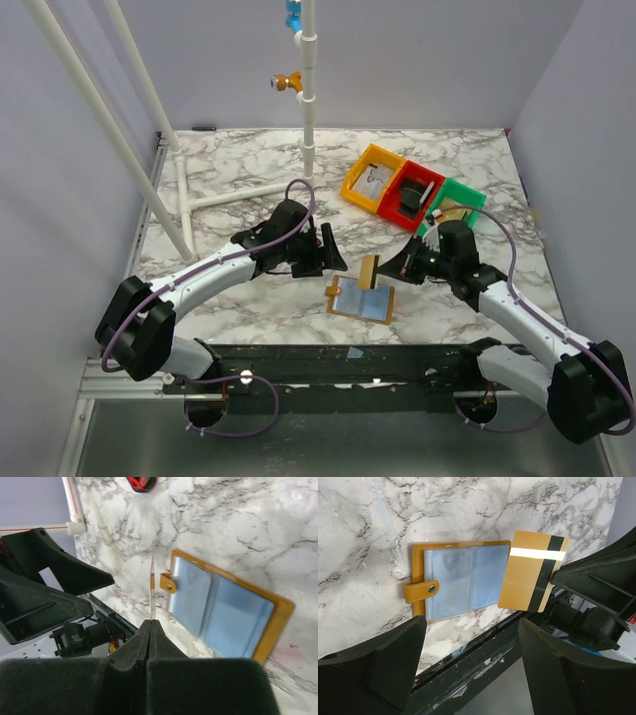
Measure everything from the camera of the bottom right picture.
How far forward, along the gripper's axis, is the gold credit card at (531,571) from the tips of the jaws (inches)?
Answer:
Approximately 2.2 in.
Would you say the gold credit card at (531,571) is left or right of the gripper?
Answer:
From what I can see, right.
